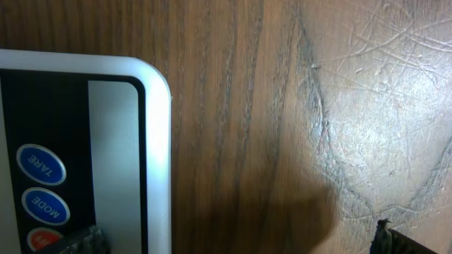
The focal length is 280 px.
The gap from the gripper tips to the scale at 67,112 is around 6.9 cm.
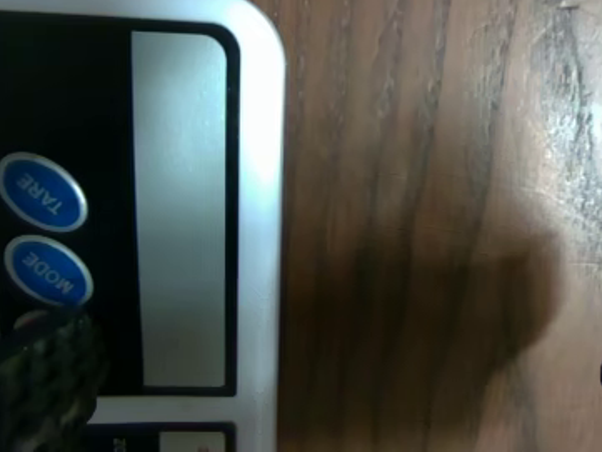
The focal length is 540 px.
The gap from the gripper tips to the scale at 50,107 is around 6.3 cm.
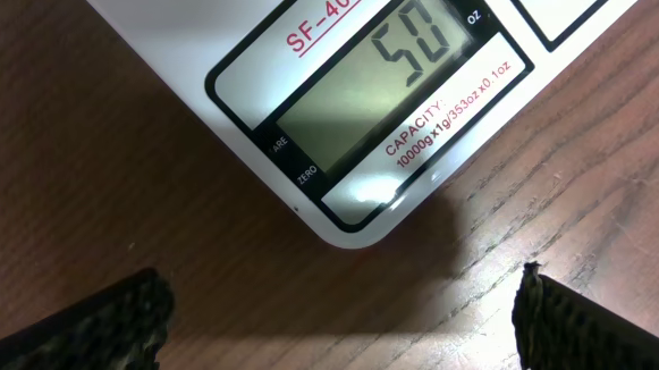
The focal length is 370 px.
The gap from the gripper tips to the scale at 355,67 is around 5.9 cm.
